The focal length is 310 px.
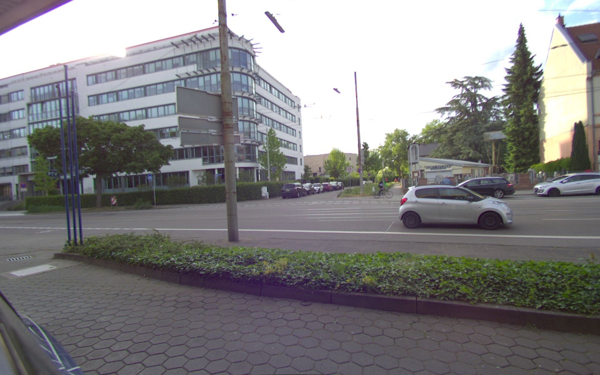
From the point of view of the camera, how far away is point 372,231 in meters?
10.6

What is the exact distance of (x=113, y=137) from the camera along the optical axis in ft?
96.4

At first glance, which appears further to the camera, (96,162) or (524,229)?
(96,162)

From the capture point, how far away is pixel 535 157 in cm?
3831

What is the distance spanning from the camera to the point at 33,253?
9.43 meters

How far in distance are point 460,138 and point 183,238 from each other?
2775 inches

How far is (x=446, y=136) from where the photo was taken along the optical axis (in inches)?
2831

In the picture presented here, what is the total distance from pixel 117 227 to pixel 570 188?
28023 mm

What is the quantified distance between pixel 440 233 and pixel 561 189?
17.7 metres

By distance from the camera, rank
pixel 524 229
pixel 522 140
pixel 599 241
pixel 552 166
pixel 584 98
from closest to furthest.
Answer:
pixel 599 241 < pixel 524 229 < pixel 584 98 < pixel 552 166 < pixel 522 140

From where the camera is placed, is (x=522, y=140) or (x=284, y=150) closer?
(x=522, y=140)

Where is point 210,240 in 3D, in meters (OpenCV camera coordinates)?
(-2.80, 1.72, 10.28)

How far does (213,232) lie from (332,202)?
616 inches

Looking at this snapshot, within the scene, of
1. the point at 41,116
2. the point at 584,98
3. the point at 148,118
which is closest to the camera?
the point at 584,98

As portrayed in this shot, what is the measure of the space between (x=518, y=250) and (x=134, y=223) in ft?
59.0

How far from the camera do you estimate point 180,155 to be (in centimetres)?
4639

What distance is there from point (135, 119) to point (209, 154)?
11501 millimetres

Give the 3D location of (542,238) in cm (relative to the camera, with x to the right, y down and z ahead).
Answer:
(646, 132, 816)

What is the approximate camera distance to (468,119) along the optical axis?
71295 mm

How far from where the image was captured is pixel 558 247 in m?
6.77

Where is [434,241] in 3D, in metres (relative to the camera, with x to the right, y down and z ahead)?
(3.86, 1.47, 8.63)

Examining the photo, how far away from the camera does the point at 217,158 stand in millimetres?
48925

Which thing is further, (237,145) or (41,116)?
(41,116)
